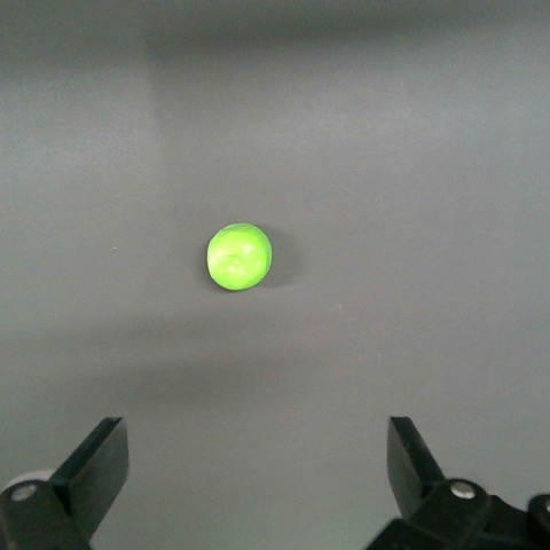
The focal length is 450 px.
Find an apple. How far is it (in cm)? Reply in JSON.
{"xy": [241, 254], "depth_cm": 48.9}
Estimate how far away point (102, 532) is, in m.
0.640
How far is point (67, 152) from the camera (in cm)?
53.1
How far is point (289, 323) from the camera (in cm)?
57.7
